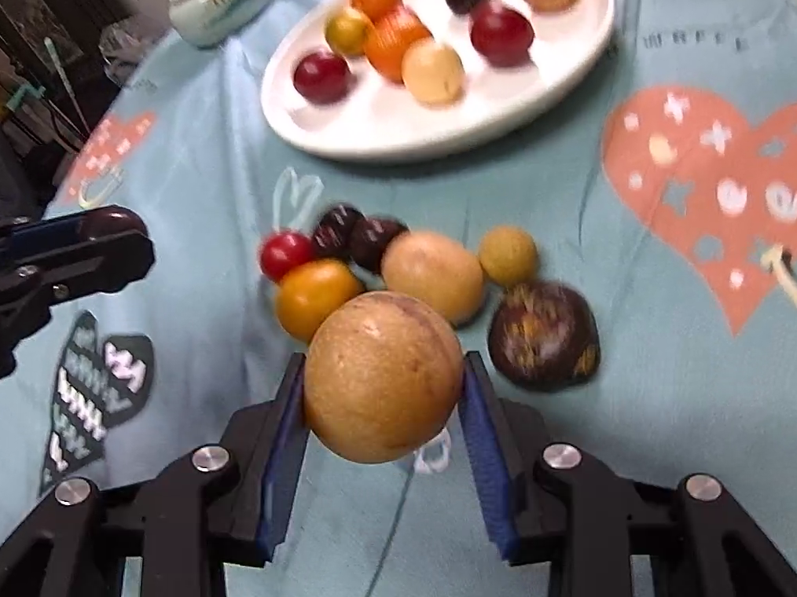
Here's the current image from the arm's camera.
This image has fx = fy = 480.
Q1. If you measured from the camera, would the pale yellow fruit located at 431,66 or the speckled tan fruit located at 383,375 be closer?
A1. The speckled tan fruit.

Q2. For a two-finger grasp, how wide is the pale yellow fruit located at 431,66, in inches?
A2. Approximately 1.5 in.

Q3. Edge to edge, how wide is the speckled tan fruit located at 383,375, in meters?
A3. Approximately 0.035 m.

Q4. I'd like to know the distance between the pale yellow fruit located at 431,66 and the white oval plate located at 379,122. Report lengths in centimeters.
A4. Approximately 5.3 cm.

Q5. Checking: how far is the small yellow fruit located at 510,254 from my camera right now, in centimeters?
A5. Approximately 20.0 cm.

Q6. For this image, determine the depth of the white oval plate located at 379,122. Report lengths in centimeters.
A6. Approximately 30.0 cm.

